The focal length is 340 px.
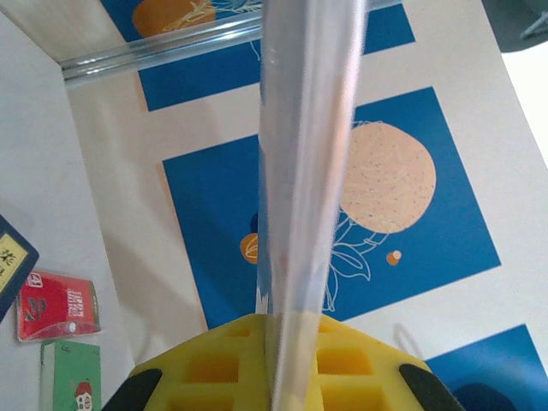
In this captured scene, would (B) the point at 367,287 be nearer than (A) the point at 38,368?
No

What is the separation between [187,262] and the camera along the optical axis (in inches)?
25.99

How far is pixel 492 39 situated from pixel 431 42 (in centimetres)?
15.0

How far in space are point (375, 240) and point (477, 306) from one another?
0.816ft

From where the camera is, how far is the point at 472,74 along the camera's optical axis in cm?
75.9

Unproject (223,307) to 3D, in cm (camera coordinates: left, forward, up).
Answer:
(9.8, 65.3, -20.0)

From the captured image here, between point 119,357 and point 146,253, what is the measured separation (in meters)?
0.19

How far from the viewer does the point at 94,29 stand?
2.027 ft

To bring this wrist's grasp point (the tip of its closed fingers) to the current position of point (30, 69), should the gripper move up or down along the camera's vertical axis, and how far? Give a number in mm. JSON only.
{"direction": "up", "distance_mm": 249}

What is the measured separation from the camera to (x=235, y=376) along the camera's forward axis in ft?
0.23

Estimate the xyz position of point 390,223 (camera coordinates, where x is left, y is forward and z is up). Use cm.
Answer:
(-24.2, 69.8, -3.8)

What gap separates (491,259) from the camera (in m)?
0.70

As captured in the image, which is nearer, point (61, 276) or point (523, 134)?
point (61, 276)

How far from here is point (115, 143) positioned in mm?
684

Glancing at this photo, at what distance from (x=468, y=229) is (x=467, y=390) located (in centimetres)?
31.9

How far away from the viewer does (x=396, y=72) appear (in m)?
0.75

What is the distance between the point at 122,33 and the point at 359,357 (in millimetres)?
757

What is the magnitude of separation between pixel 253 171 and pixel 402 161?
31.9cm

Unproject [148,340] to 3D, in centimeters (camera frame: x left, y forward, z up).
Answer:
(23.8, 63.3, -25.6)

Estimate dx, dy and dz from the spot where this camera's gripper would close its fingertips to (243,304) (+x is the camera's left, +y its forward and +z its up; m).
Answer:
(0.062, 0.563, -0.159)

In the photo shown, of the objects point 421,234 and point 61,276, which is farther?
point 421,234

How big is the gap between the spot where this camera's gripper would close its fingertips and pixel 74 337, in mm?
449

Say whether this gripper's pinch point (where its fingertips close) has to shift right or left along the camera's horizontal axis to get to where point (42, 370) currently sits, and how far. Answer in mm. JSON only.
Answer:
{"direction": "left", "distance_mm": 252}

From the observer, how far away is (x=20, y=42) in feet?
1.73

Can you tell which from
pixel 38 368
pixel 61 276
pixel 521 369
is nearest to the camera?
pixel 38 368

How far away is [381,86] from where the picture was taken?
74.1 centimetres

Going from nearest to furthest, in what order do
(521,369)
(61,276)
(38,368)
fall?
(38,368) → (61,276) → (521,369)
